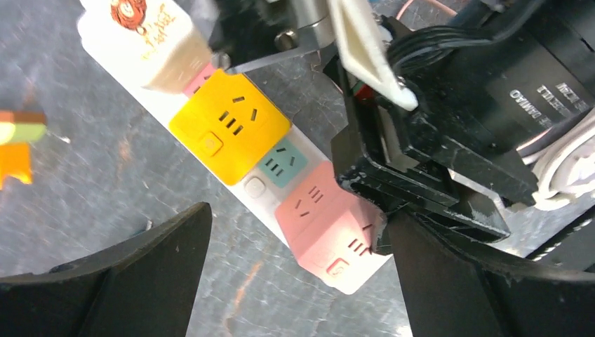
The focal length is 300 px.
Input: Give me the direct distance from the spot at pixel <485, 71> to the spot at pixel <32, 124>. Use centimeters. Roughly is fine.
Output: Best guess: 35 centimeters.
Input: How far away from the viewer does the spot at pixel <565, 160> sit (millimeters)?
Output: Somewhere near 256 millimeters.
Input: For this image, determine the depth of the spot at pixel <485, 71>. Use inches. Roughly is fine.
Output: It's roughly 4 inches from the lens.
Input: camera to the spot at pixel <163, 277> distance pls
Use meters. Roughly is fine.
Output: I'd say 0.10 meters.
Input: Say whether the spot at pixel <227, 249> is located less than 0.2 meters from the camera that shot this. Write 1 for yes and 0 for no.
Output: 0
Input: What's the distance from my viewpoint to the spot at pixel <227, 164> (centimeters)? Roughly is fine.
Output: I'd say 20 centimeters.
